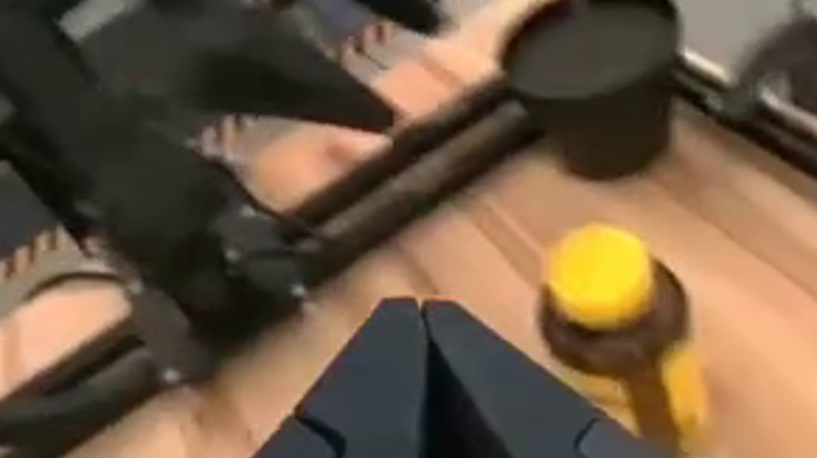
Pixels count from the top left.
From this photo, how wide is the yellow cap at (602, 259), in cm?
Answer: 4.6cm
How far off is the yellow cap at (602, 259) from whoever took this picture, in cm?
Answer: 42.1cm
